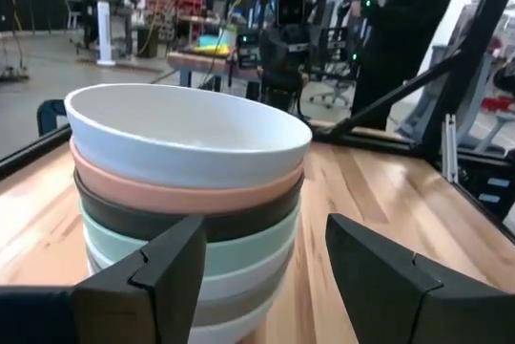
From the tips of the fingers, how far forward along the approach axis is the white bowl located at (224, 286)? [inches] About 1.5 in.
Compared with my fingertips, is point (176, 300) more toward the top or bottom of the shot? Point (176, 300) is nearer the bottom of the shot than the fingertips.
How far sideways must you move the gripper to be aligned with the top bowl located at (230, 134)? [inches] 0.9 in left, more or less.
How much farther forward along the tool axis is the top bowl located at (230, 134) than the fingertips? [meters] That'd be 0.167 m.
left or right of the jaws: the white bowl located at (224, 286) Left!
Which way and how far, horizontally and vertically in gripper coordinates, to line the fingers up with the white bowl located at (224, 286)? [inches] Go 0.8 in left and 2.2 in down.
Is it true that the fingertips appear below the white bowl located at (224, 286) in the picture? No.
